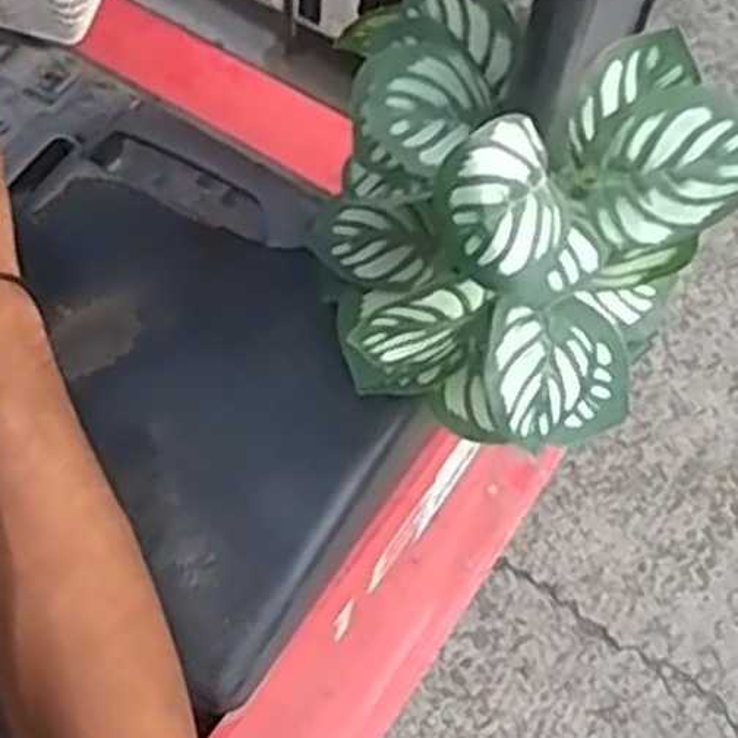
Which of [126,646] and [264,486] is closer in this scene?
[126,646]

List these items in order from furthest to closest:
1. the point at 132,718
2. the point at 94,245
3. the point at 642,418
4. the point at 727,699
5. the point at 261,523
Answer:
the point at 642,418
the point at 727,699
the point at 94,245
the point at 261,523
the point at 132,718

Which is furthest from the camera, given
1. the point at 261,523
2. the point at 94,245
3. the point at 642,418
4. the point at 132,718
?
the point at 642,418

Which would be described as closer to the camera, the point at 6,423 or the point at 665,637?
the point at 6,423

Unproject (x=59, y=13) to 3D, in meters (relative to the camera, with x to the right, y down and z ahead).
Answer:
(-0.193, -0.220, 0.710)

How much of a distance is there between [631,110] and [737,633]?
172.5 centimetres

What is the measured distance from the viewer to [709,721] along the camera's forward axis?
1.925m

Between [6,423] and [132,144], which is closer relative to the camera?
[6,423]

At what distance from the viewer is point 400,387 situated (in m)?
0.571

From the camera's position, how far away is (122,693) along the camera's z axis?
0.433m

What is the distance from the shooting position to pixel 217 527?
22.24 inches

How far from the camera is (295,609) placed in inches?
22.37

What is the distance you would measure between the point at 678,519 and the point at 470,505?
57.8 centimetres

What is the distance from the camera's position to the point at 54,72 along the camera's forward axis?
0.715 meters

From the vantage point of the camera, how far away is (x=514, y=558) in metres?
2.065

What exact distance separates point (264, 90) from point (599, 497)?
1471mm

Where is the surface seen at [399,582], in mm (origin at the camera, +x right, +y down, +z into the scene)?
(46, 324, 1701)

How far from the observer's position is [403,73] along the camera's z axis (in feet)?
1.691

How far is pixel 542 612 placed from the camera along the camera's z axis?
200.1 cm

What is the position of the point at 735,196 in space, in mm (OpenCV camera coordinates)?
(151, -70, 478)

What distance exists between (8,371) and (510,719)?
158.4 centimetres

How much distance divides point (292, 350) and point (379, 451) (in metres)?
0.070

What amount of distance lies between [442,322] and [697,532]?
68.50 inches
